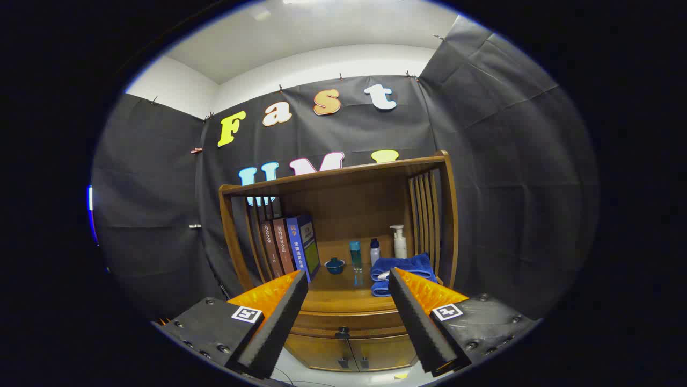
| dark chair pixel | dark chair not found |
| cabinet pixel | [343, 215] |
